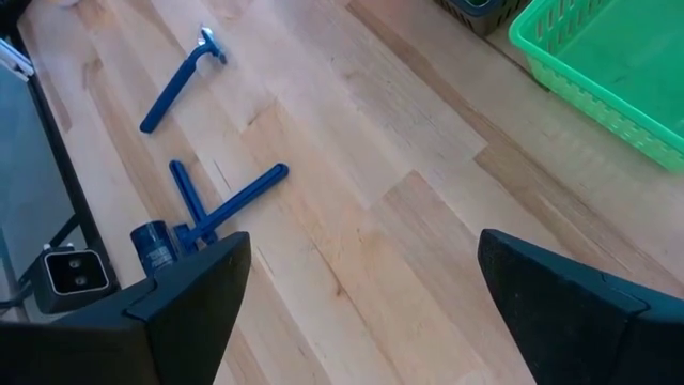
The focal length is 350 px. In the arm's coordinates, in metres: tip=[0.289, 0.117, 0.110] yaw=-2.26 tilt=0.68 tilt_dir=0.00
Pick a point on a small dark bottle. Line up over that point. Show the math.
Small dark bottle: pixel (155, 245)
Where the gripper would land: (445, 247)
Offset right in the image: about -0.222 m
Offset up in the image: about 0.000 m
Image right, in the arm's axes = (cos(yaw), sin(yaw)) = (cos(-2.26), sin(-2.26)) = (-0.636, -0.772)
Image up, in the arm's axes = (-sin(yaw), cos(yaw)) = (0.772, -0.636)
Move = offset right * image right + offset up * image up = -0.222 * (-0.636, -0.772) + 0.000 * (0.772, -0.636) = (0.141, 0.171) m
New position = tip + move = (0.289, 0.117) + (0.141, 0.171) = (0.430, 0.288) m
Length of the move = sqrt(0.141^2 + 0.171^2) = 0.222 m
Lined up before moving (within 0.02 m)? 0.222 >= 0.02, so no
